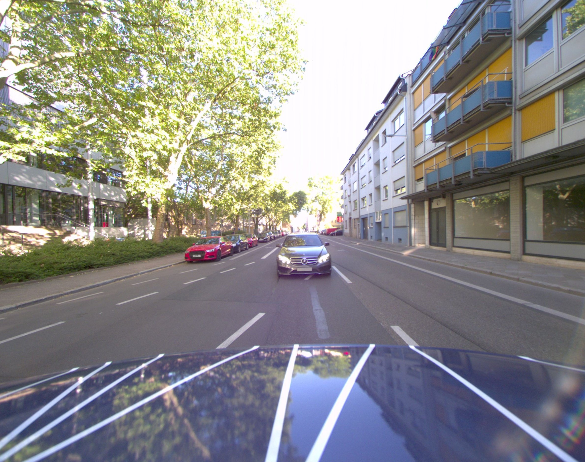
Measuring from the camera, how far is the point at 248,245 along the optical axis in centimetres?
2000

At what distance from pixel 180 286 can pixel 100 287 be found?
8.92 ft

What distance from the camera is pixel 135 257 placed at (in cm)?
1207

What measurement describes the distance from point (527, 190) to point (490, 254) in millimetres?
3089

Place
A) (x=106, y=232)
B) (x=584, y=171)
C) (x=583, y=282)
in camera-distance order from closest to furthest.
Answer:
(x=583, y=282)
(x=584, y=171)
(x=106, y=232)

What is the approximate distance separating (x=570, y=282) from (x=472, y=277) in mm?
2181

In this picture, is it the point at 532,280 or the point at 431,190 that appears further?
the point at 431,190

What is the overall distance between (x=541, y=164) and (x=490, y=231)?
655 cm

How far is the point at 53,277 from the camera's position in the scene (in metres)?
8.17

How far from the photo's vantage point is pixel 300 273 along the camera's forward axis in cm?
708

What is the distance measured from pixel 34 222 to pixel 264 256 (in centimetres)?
2067

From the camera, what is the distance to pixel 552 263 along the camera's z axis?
761cm

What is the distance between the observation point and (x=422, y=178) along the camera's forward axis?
1575 cm

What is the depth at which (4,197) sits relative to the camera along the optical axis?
17.5 meters

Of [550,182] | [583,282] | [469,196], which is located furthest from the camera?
[469,196]

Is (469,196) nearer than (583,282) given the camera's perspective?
No

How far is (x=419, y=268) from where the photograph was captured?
31.0ft

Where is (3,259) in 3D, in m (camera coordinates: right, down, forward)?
(-10.50, 1.02, 8.40)

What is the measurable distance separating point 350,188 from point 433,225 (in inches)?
1031

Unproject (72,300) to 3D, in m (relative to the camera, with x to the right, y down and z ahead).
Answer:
(-6.13, 1.96, 6.41)

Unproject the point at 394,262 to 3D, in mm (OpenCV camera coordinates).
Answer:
(5140, 1585, 11186)

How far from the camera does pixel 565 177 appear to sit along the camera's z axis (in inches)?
283

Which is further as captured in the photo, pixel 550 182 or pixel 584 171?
pixel 550 182
